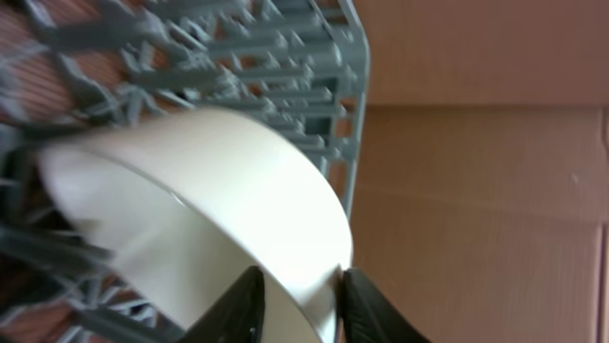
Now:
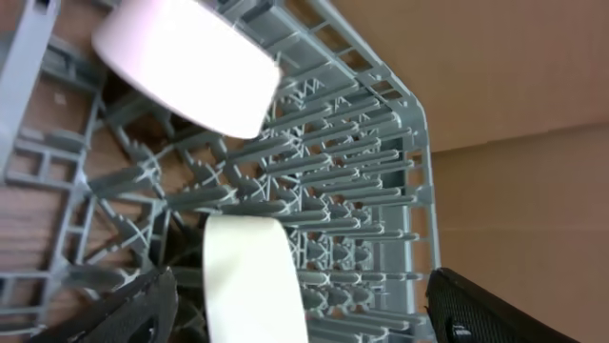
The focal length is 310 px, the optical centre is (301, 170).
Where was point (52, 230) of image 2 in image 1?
out of view
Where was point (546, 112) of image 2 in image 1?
[484, 85]
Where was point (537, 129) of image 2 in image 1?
[469, 100]
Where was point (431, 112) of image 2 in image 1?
[375, 56]
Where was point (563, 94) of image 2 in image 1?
[507, 69]
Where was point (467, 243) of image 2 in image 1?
[377, 203]
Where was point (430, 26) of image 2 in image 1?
out of view
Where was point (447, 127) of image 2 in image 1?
[387, 78]
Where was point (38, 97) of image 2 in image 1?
out of view
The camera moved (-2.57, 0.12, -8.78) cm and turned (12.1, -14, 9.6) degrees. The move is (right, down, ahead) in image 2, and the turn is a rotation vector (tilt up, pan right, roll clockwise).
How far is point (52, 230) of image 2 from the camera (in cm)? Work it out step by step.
In image 1: out of view, so can't triangulate
Depth ≈ 19.4 cm
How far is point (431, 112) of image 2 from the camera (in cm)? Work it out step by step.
In image 1: (375, 56)
Lens distortion: small
Corrected for the turn = (375, 56) rotated by (-12.1, 14, -9.6) degrees = (438, 102)
Disparity in y = 102 − 112 = -10 px
Pixels from centre = 102 − 170 = -68 px
Depth = (focal length × move down − pixels from centre × move ahead) / disparity = (310 × 0.12 − (-68) × (-8.78)) / (-10) = (37.2 − 597.04) / (-10) = -559.84 / (-10) = 56.0 cm
